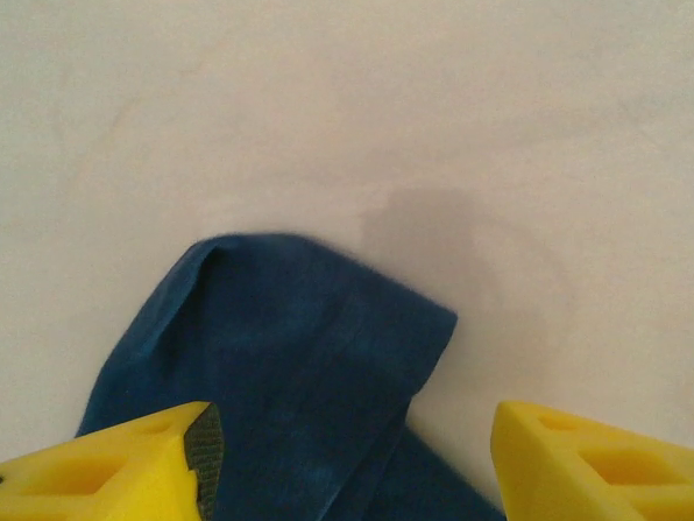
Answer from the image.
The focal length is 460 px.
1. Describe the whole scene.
A close view looks onto a plain, pale beige surface with faint shadows and markings. A dark blue piece of fabric with folds in it enters from the bottom. Yellow gripper fingers sit in the two lower corners, and the left one has a dark textured pad on its inner side.
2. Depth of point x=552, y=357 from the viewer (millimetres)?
About 110 mm.
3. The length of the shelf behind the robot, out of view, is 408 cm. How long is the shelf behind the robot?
The shelf is 408 cm long.
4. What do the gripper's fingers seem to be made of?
Moulded or printed plastic
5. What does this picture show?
A folded dark blue cloth lies on a pale surface, with two yellow gripper fingers at the bottom of the view.
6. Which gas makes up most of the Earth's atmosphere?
Nitrogen makes up most of the Earth's atmosphere.
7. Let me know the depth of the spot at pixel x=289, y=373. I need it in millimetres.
About 108 mm.
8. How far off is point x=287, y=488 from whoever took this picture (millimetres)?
About 108 mm.
